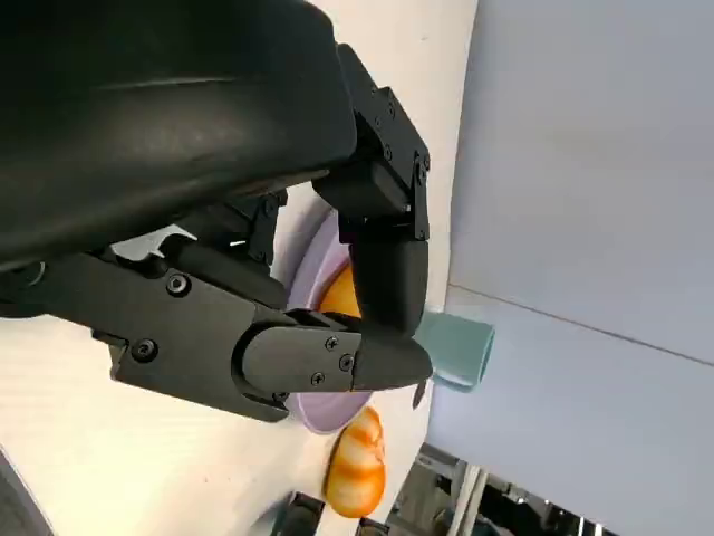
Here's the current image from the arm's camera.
distance from camera to the point at 630,285 (m)?
0.534
If I'm looking through this camera, how far away is the point at 196,415 (m)?
0.225
How far is the point at 156,442 located from the point at 475,327 (m)?
0.417
From the camera's point of view, how much farther is the point at 302,487 than the point at 156,442 (m)?
0.176
As seen in the photo, which lies farther from the camera: the point at 183,419 or the point at 475,327?
point at 475,327
